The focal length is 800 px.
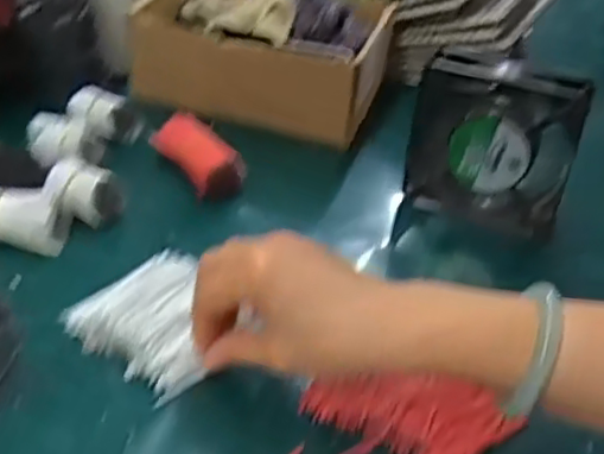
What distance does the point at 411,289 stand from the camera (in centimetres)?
39.6

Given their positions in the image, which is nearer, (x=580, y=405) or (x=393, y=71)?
(x=580, y=405)

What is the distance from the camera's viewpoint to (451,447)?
419 millimetres

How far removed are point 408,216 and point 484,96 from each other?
0.110 meters

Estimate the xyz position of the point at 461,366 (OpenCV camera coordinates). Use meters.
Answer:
(0.076, 0.067, 0.384)

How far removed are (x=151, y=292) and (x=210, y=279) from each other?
0.083 metres

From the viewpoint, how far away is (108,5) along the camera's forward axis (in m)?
0.679

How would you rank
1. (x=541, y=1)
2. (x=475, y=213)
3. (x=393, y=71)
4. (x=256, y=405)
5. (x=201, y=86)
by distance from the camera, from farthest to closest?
(x=541, y=1), (x=393, y=71), (x=201, y=86), (x=475, y=213), (x=256, y=405)

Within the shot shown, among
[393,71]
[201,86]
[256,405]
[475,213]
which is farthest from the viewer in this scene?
[393,71]

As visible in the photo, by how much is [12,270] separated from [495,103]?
352 mm

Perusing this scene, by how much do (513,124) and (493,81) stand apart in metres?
0.034

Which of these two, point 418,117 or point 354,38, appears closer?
point 418,117

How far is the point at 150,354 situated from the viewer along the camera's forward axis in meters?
0.447

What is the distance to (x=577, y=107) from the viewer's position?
56.7cm

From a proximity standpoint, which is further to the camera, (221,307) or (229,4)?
(229,4)

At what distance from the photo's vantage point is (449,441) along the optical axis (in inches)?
16.58

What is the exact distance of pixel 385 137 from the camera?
30.21 inches

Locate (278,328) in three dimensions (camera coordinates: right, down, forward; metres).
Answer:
(-0.012, 0.050, 0.393)

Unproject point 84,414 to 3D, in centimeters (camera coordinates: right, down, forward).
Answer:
(-11.6, 10.0, 42.3)

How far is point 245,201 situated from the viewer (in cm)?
59.8

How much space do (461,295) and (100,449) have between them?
0.199 m

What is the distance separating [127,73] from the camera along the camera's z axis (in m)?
0.723

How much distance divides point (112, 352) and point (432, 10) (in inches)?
19.39
